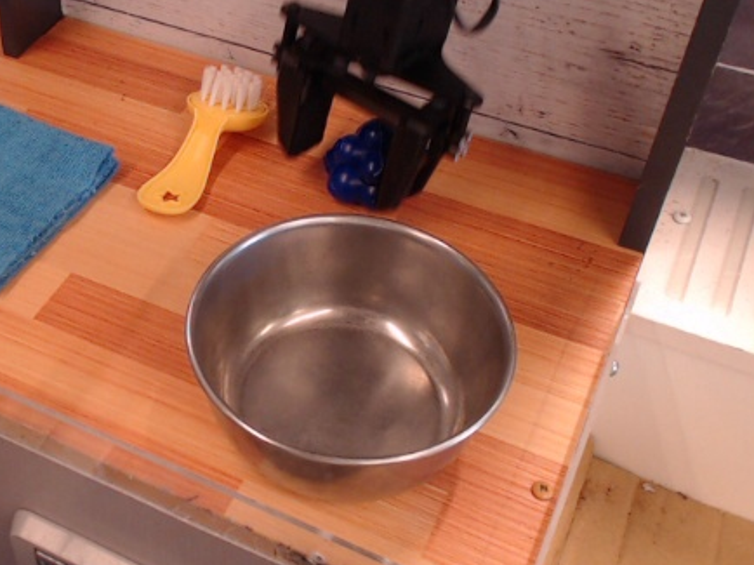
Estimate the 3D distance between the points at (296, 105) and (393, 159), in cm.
5.4
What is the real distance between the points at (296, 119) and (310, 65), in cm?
2.7
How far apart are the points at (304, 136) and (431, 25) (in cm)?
8.4
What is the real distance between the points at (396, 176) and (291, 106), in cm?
6.1
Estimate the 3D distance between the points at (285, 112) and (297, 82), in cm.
1.8
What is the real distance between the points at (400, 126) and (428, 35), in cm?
4.2
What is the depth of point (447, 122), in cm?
44.7
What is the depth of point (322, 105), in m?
0.50
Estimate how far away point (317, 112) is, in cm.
49.9
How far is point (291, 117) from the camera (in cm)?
48.7
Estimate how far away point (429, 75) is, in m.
0.44
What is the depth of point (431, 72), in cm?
44.5
